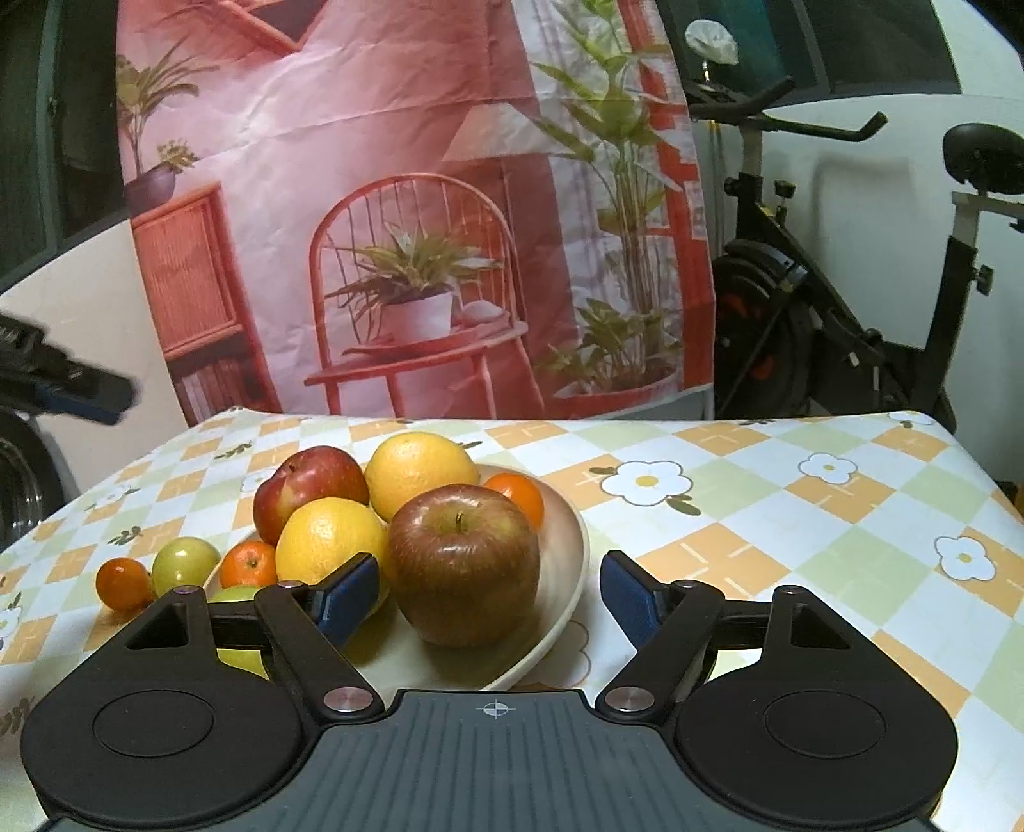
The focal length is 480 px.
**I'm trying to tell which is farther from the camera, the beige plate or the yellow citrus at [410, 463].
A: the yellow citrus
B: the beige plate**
A

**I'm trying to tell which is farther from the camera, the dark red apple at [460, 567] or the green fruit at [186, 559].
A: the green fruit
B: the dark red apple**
A

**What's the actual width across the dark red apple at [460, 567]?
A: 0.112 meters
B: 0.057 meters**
B

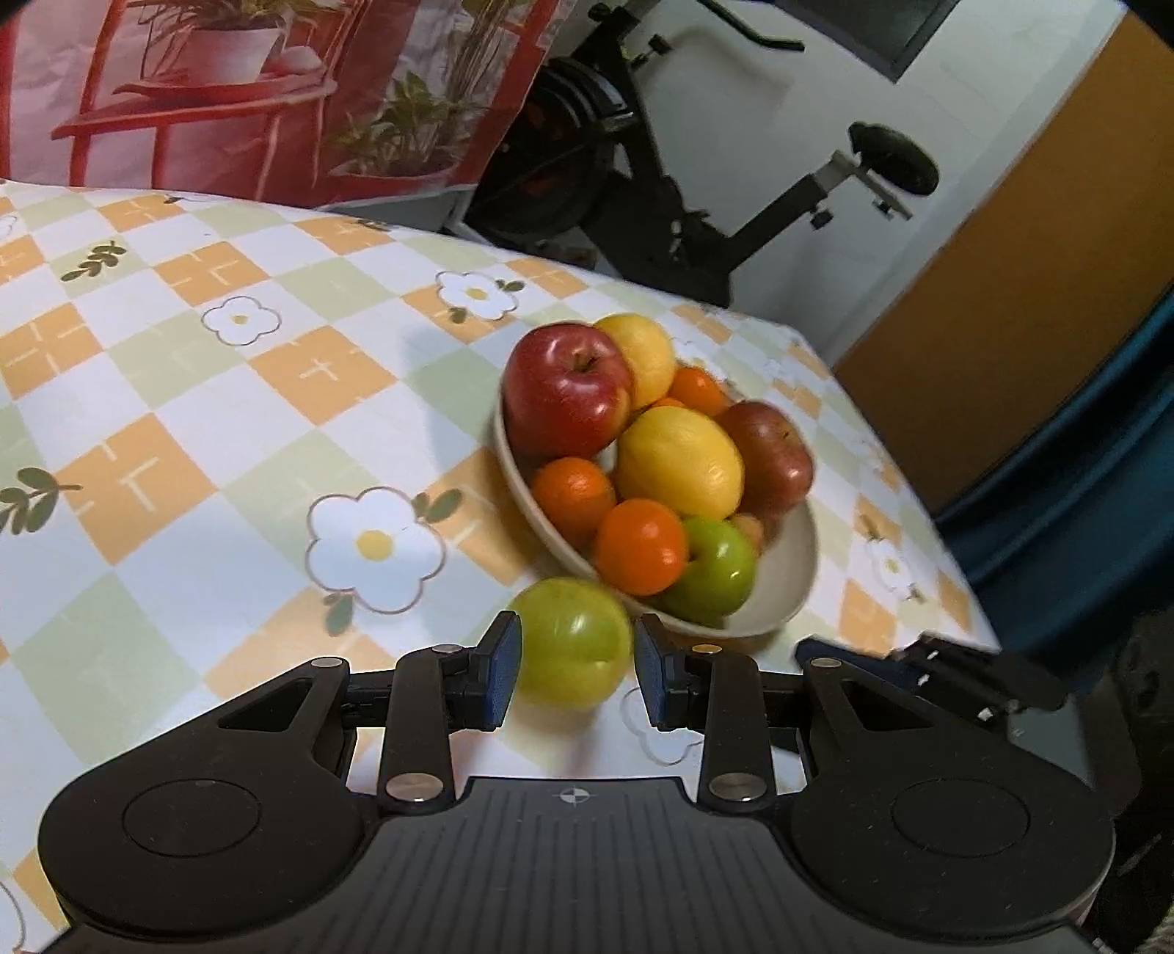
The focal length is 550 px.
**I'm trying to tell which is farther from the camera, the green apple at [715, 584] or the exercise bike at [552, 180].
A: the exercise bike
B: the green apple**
A

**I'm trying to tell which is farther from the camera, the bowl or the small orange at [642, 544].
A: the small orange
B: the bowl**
B

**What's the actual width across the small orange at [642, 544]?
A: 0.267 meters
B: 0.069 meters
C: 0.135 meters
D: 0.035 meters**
D

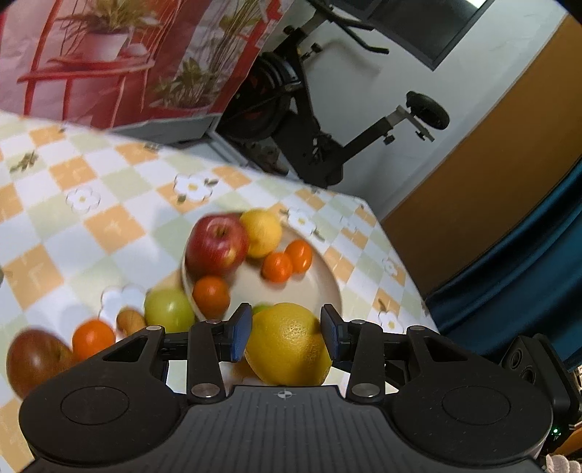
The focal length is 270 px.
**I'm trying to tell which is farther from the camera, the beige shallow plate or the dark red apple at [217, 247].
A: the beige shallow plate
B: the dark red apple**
A

